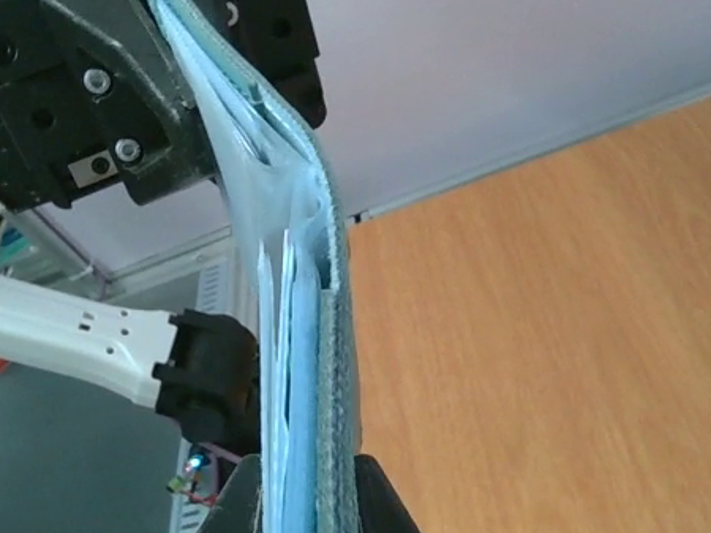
[INFO] depth margin point x=375, y=430 over point x=133, y=190 (inches): 14.1
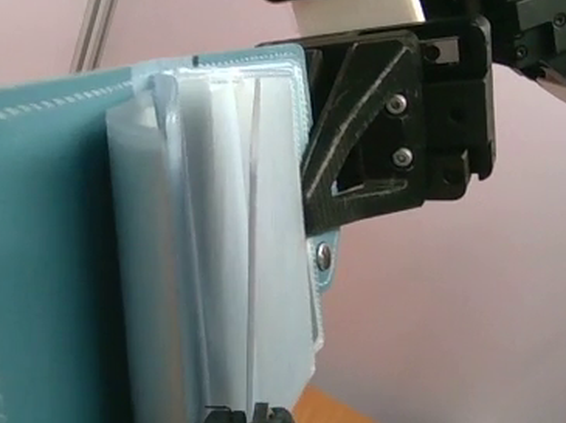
[INFO] depth margin point x=545, y=409 over point x=394, y=101 (inches): 23.2
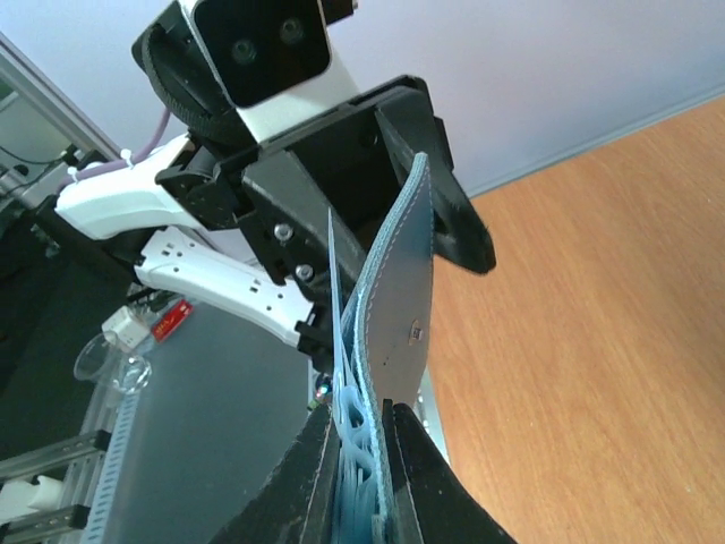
[INFO] depth margin point x=45, y=490 over point x=292, y=245 (inches): 21.0
